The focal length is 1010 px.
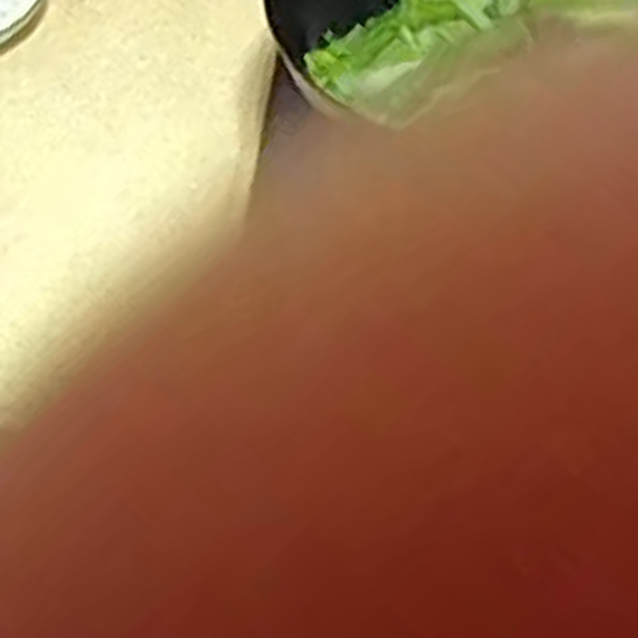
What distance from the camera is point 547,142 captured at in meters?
0.67

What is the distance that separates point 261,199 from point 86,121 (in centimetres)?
16.3

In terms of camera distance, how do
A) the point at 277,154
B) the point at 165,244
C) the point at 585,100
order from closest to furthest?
1. the point at 585,100
2. the point at 165,244
3. the point at 277,154

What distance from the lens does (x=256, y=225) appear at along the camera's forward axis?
0.76m

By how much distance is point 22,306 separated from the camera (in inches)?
27.27

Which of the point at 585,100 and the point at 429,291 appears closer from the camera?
the point at 585,100

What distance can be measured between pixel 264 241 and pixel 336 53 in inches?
5.91

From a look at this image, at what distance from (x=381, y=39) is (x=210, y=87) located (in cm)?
18.7

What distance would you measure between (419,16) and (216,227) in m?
0.21

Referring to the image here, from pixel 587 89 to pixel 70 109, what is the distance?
16.06 inches

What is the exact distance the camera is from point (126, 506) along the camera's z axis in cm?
67.2

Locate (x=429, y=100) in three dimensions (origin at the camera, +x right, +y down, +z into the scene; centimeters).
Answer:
(6.9, -13.9, 64.4)

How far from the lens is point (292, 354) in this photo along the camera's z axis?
729 mm

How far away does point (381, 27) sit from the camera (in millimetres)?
704

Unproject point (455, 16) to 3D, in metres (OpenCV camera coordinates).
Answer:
(0.098, -0.219, 0.735)

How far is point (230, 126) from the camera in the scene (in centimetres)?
80.1

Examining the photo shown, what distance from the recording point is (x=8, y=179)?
759mm

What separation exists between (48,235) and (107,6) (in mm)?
272

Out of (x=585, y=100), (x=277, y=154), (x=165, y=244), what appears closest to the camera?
(x=585, y=100)

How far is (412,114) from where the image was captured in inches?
25.19

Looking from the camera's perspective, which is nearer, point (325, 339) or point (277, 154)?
point (325, 339)

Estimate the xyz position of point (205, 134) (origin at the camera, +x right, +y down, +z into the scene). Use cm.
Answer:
(-9.0, -14.7, 79.4)
